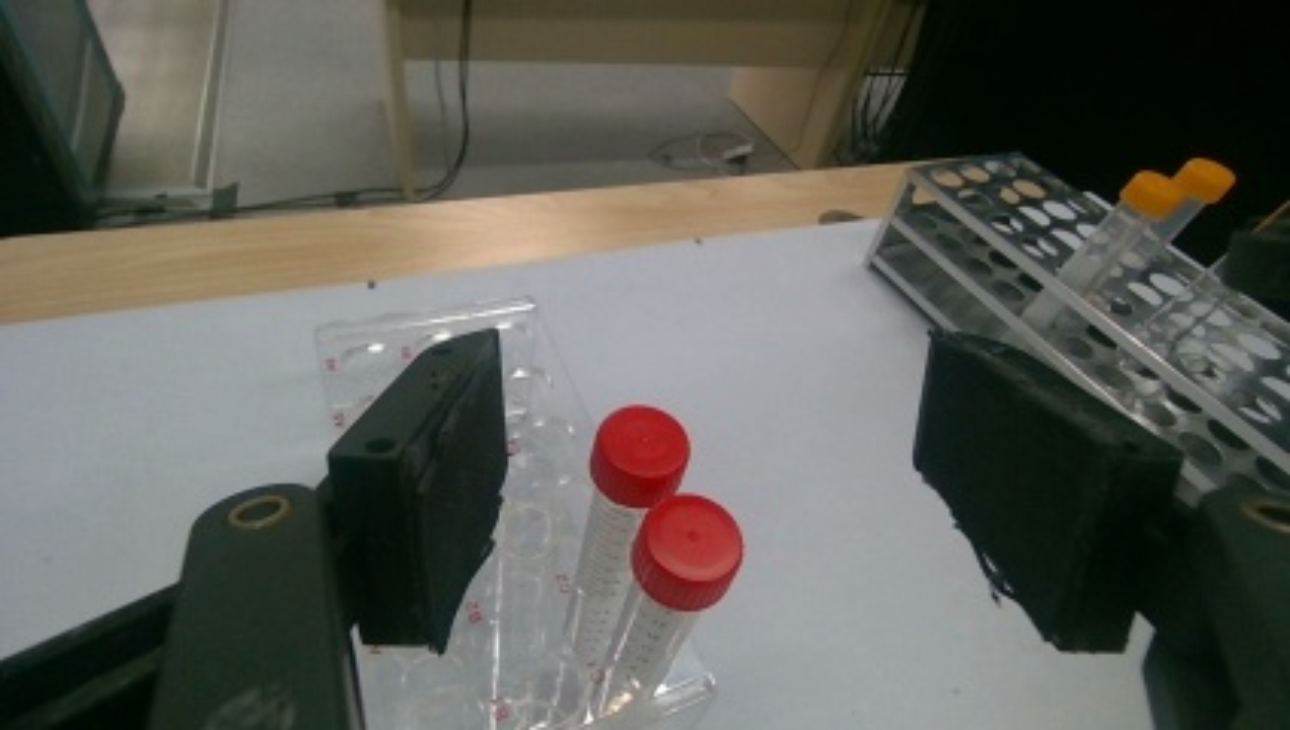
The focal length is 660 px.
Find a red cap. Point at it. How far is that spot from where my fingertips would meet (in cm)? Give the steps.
Where the fingertips would meet: pixel (703, 377), depth ≈ 11.2 cm
Red cap: pixel (686, 552), depth ≈ 12.7 cm
Ahead = object depth - fingertip depth = 12.7 - 11.2 = 1.5 cm
Right of the fingertips ≈ -0.2 cm
Down from the fingertips ≈ 3.4 cm
Total distance = √(ahead² + right² + down²) = √(1.5² + (-0.2)² + 3.4²) = 3.7 cm
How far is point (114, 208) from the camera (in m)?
1.397
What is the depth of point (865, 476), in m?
0.313
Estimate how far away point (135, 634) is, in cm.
5.7
